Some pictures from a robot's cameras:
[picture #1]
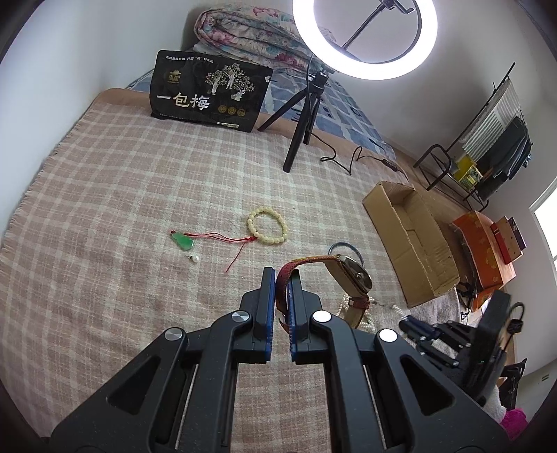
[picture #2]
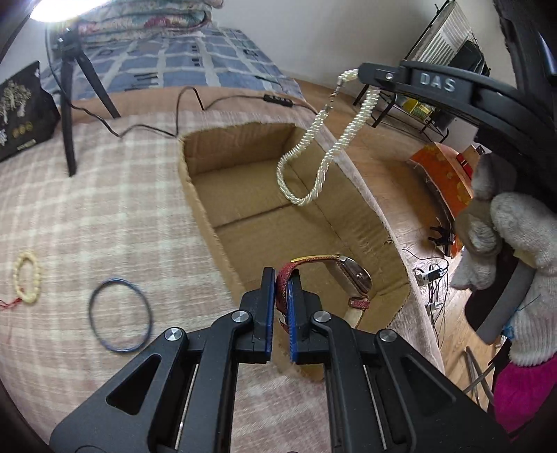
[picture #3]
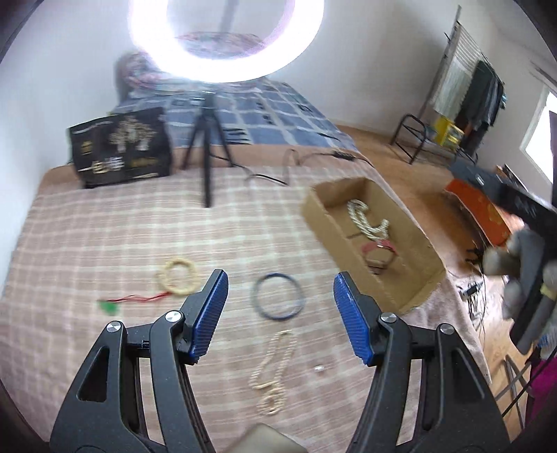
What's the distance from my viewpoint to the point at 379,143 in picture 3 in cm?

172.4

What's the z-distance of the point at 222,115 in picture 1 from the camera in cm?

39.0

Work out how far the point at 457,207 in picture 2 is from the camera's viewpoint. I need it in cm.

107.3

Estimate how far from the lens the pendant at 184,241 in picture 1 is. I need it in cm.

25.0

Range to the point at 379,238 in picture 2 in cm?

23.8

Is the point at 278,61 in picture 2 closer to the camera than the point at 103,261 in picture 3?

no

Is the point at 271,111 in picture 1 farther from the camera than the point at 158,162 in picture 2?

yes

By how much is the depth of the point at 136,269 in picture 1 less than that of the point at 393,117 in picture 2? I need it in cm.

174.3

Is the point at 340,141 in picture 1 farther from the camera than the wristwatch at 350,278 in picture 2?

yes

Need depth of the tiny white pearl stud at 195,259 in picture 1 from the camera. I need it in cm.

24.0

